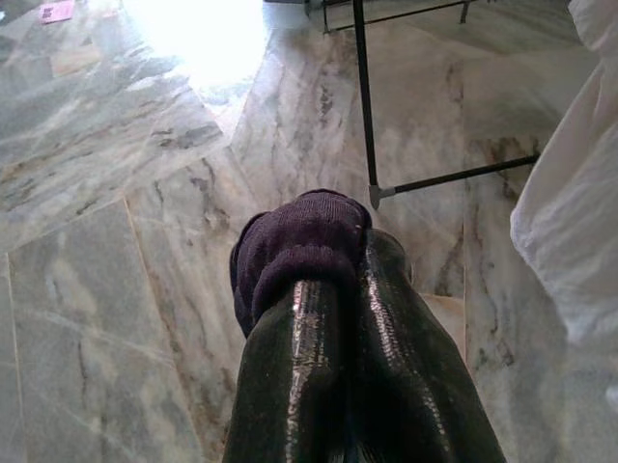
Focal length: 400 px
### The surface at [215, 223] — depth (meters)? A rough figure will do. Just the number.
0.93

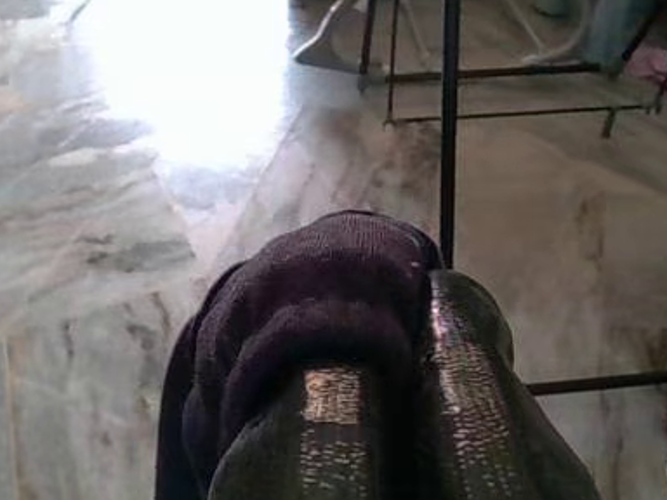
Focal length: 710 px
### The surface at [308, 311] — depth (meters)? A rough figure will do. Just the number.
0.07

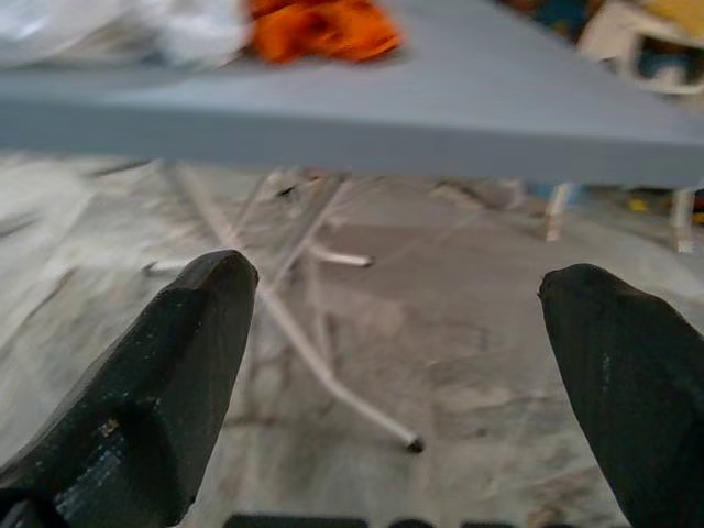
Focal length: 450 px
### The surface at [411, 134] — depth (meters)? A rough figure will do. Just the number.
0.31

